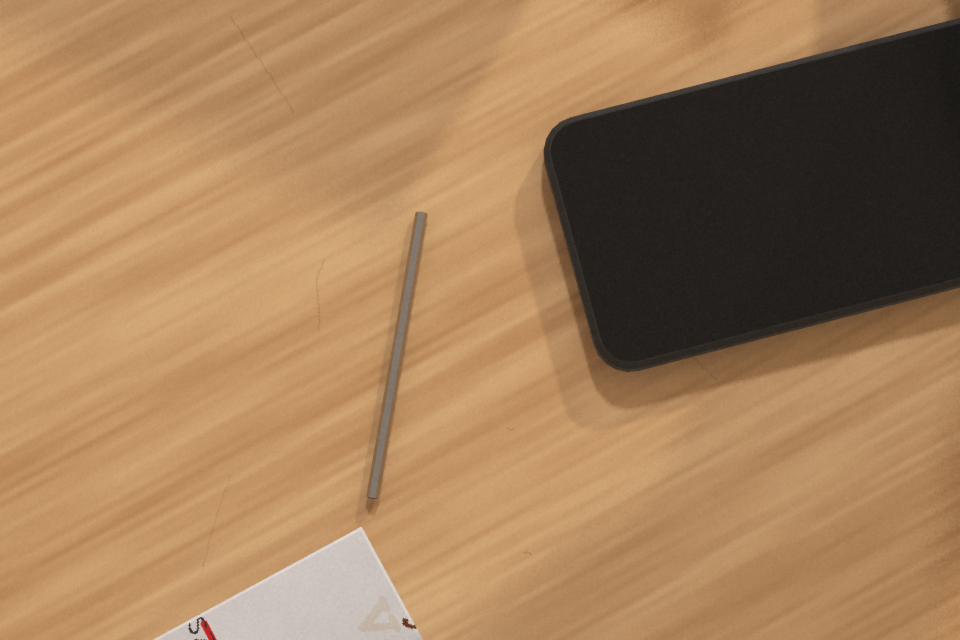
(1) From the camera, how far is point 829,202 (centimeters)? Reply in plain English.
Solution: It's roughly 98 cm from the lens.
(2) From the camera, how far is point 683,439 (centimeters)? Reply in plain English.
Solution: It's roughly 97 cm from the lens.
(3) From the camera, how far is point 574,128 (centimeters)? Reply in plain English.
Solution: It's roughly 98 cm from the lens.
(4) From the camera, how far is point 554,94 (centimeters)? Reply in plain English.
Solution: It's roughly 99 cm from the lens.
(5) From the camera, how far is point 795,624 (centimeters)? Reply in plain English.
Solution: It's roughly 96 cm from the lens.
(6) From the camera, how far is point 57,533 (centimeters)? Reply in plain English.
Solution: It's roughly 97 cm from the lens.
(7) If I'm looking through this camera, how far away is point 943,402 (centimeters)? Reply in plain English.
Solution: It's roughly 98 cm from the lens.
